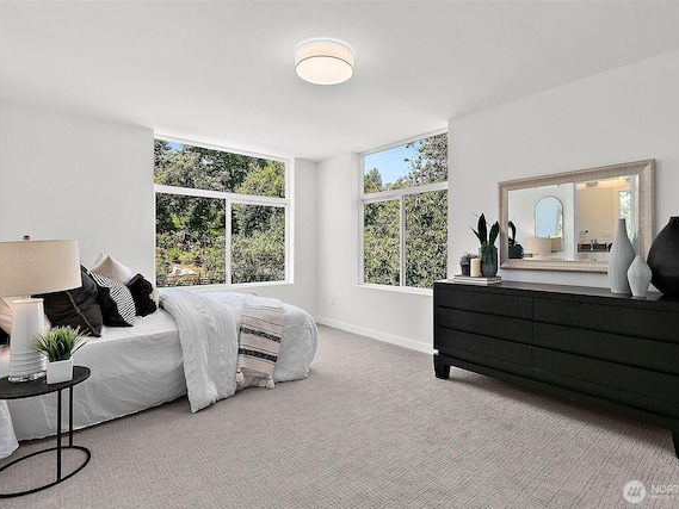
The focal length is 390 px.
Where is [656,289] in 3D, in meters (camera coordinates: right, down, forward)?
(1.98, 0.22, 2.37)

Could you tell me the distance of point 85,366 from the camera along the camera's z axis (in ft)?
7.98

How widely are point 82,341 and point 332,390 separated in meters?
1.73

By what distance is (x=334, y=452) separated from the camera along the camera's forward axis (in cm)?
217

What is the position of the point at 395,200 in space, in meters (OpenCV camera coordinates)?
(0.70, -0.66, 4.80)

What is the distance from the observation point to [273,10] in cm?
211

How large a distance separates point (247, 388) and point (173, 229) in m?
2.36

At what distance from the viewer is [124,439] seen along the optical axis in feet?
7.70

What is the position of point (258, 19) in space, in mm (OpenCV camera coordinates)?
(-454, -1323, 2206)

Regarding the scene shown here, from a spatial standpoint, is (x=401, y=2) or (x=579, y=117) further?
(x=579, y=117)

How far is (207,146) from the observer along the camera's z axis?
16.0ft

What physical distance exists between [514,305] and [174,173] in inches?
156

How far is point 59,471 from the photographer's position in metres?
1.94

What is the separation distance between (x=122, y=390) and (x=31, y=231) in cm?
209

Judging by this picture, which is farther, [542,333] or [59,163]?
[59,163]

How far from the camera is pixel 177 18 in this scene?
7.24ft

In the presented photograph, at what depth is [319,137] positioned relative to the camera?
4.53 m

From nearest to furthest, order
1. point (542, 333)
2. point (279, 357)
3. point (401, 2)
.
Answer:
1. point (401, 2)
2. point (542, 333)
3. point (279, 357)

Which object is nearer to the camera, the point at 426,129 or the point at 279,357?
the point at 279,357

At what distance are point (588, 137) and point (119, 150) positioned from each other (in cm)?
435

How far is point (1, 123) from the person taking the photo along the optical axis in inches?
138

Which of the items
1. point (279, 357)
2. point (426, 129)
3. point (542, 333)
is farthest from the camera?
point (426, 129)

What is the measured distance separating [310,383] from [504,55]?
283 centimetres
